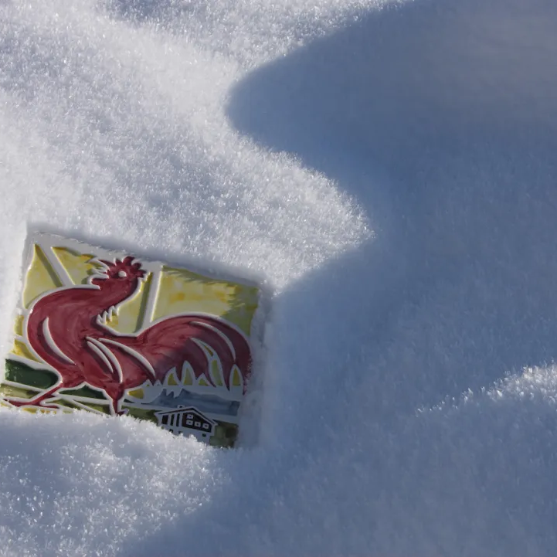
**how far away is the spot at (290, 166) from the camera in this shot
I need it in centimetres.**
Approximately 51.1 centimetres.

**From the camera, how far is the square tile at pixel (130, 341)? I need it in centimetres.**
Approximately 48.6 centimetres.

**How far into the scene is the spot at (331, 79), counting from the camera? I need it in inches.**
Approximately 20.9 inches.

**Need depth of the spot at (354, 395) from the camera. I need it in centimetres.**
Approximately 46.6 centimetres.

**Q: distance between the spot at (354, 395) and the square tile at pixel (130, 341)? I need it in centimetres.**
Approximately 10.0 centimetres.

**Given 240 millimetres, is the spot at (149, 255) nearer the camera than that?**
No.

